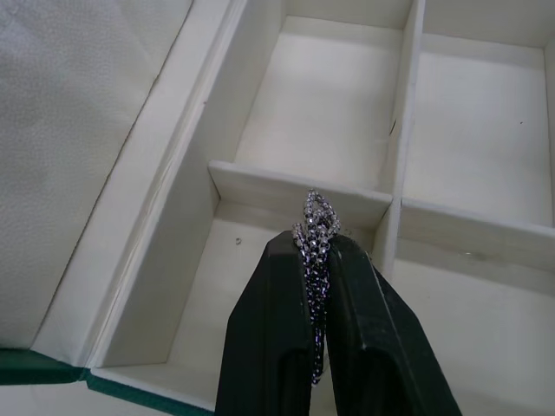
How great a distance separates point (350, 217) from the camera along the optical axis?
0.472ft

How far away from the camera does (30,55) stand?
8.8 centimetres

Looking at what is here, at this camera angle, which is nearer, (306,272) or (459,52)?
(306,272)

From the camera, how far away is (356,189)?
127mm

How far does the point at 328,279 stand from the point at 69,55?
0.098 meters

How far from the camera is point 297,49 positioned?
0.200m

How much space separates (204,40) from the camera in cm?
14.8

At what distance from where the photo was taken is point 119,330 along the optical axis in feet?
0.344

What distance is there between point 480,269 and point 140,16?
174 mm

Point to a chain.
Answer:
(319, 233)

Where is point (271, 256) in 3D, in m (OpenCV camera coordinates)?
(-0.001, 0.010, 0.076)

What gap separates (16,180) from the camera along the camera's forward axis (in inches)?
3.56

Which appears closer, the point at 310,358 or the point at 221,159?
the point at 310,358

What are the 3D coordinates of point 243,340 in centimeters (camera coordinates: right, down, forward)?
(-0.6, 2.4, 6.2)

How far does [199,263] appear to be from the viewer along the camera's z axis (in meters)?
0.157

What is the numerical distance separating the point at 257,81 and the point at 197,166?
0.076 metres

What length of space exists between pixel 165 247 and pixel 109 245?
0.060 feet

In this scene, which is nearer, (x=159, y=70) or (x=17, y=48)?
(x=17, y=48)
